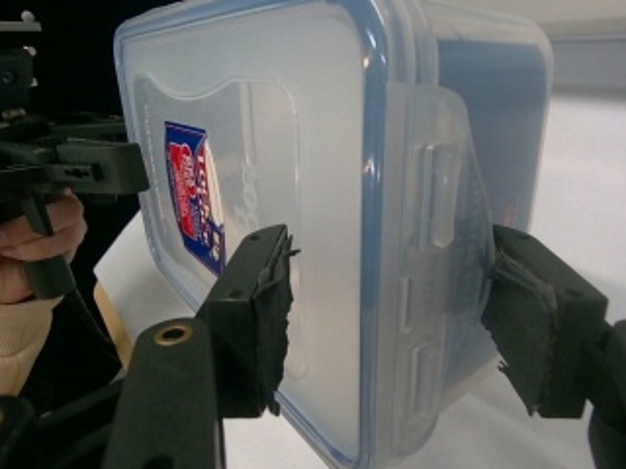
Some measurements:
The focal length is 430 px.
Is the spot at pixel column 552, row 403 more in the foreground than the spot at pixel column 302, row 239? Reply YES or NO.

YES

Is the spot at pixel column 20, row 192 more in the foreground than the spot at pixel column 128, row 137? Reply YES or NO.

YES

Is the spot at pixel column 366, row 71 more in the foreground than the spot at pixel column 278, row 75? Reply YES or NO.

YES

Let me know the depth of the spot at pixel column 513, row 395. I need it in inches. No need to be exact. Digits only.

6

